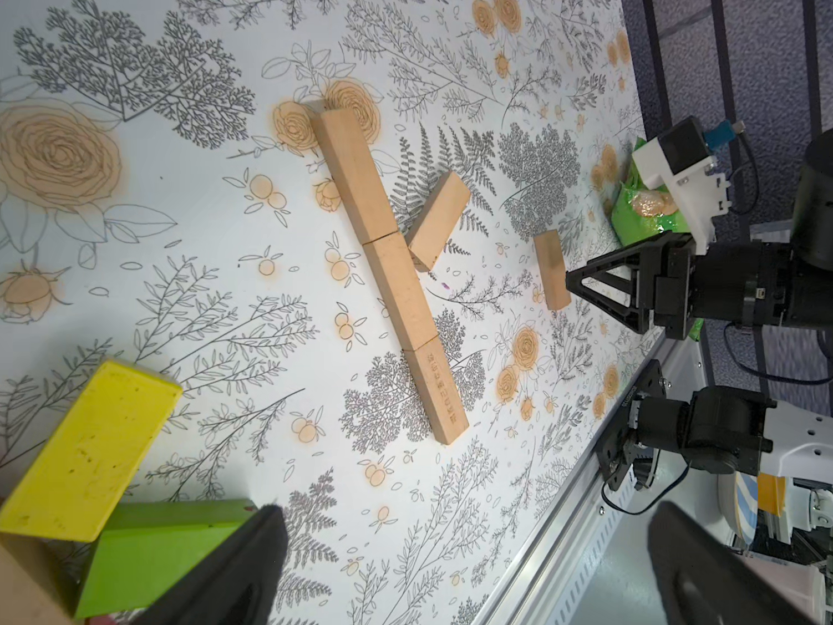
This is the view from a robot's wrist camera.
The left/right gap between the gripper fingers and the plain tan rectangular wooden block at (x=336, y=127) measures 3.0 in to the left.
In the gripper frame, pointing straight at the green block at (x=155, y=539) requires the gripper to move down.
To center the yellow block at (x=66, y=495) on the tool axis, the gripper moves 5.7 in to the left and 1.2 in down.
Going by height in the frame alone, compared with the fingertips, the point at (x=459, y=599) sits lower.
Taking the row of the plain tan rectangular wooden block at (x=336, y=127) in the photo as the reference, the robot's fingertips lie below it.
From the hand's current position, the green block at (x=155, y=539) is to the left.
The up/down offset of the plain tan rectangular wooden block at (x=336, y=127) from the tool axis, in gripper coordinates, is 3.1 in up.
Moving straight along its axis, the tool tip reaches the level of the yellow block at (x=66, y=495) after 1.2 in.
